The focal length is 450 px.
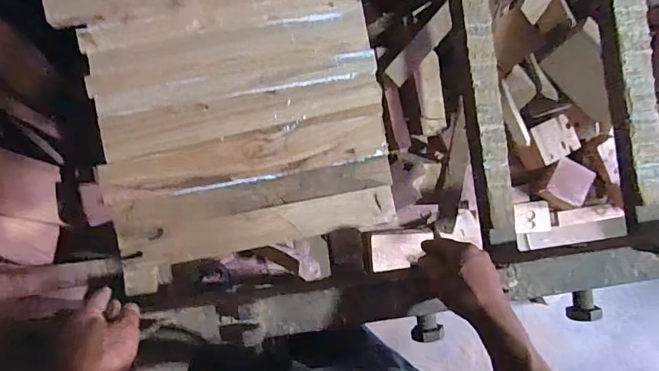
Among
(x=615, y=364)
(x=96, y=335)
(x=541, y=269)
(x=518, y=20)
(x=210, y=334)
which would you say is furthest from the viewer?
(x=615, y=364)

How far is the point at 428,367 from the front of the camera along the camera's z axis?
137.9 cm

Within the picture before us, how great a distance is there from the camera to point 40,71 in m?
1.215

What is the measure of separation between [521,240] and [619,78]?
0.825 meters

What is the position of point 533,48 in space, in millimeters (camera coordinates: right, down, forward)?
(531, -352, 1207)

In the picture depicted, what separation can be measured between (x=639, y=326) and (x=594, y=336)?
0.445ft

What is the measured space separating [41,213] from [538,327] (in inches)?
60.43

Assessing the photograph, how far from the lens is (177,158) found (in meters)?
0.641

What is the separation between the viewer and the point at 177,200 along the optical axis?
64.4cm

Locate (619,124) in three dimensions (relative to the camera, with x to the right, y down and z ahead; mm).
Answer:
(484, -99, 760)

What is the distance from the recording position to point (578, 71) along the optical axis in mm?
1377

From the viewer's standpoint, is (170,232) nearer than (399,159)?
Yes

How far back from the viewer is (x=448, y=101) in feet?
4.003

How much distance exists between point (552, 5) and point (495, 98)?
0.776m

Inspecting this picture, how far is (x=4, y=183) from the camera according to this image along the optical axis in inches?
47.00

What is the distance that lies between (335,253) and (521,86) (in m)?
0.847

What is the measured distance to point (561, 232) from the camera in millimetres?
1436

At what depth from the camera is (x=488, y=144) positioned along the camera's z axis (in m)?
0.712

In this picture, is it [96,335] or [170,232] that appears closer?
[96,335]

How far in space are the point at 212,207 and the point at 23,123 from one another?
0.870 metres

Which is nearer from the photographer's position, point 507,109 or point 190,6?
point 190,6

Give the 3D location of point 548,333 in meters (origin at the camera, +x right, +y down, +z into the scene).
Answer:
(0.711, 0.484, 1.409)

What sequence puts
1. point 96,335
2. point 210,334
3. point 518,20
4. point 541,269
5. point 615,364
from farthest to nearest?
point 615,364
point 518,20
point 541,269
point 210,334
point 96,335
